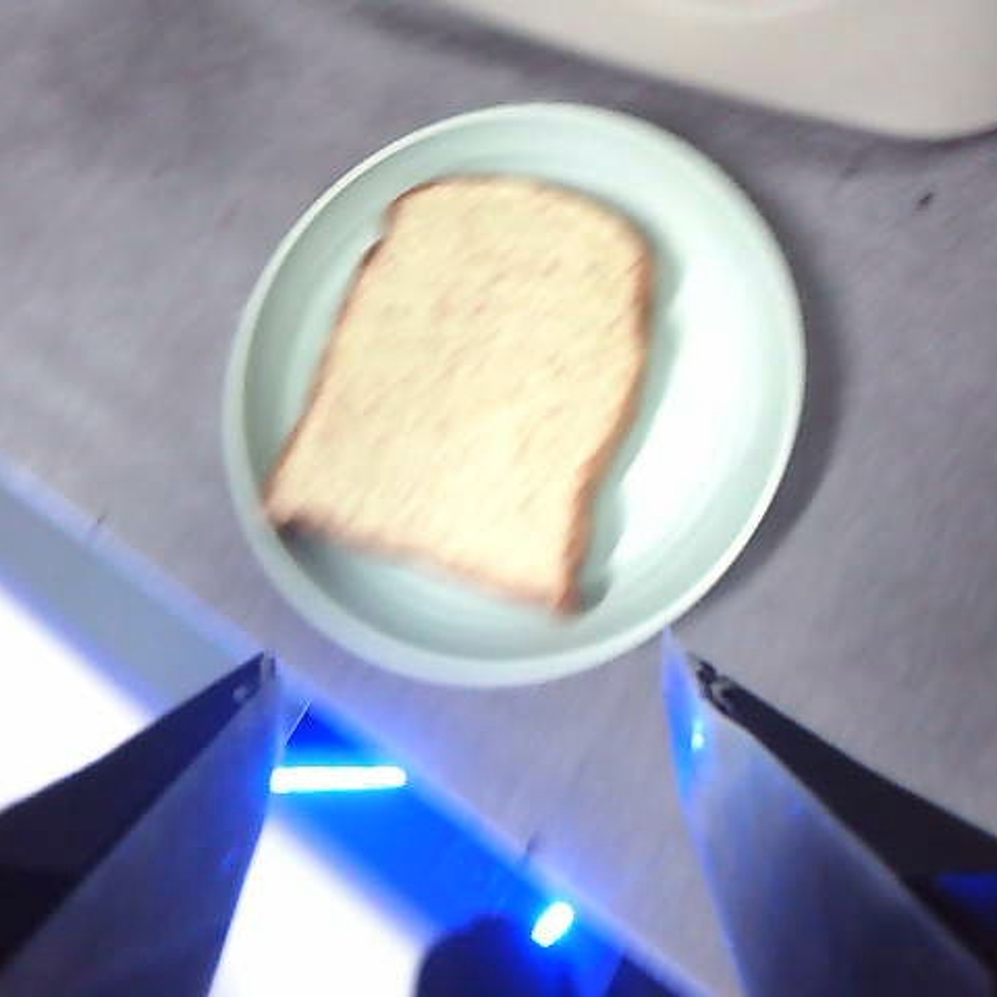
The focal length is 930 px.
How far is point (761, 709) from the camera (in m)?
0.088
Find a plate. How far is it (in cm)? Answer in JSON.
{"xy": [734, 397], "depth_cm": 30.2}
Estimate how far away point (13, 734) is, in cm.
38.4
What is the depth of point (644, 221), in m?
0.320
